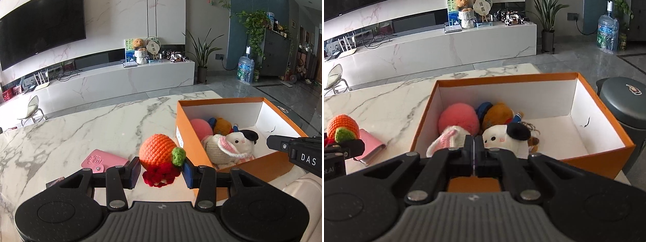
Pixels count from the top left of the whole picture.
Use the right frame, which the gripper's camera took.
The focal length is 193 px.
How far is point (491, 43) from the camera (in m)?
1.637
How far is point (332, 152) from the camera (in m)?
0.130
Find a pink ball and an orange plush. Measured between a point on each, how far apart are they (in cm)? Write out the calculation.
Pink ball: pixel (459, 120), depth: about 33.6 cm
Orange plush: pixel (498, 115), depth: about 35.1 cm
Offset in the image plane: about 7.2 cm
Depth offset = 35.1 - 33.6 = 1.5 cm
Total distance = sqrt(offset in the image plane^2 + depth offset^2) = sqrt(7.2^2 + 1.5^2) = 7.4 cm
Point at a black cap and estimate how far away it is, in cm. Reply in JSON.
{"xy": [622, 98], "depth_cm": 44.0}
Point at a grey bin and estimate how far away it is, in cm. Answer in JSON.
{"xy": [632, 111], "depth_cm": 39.9}
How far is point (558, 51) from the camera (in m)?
1.791
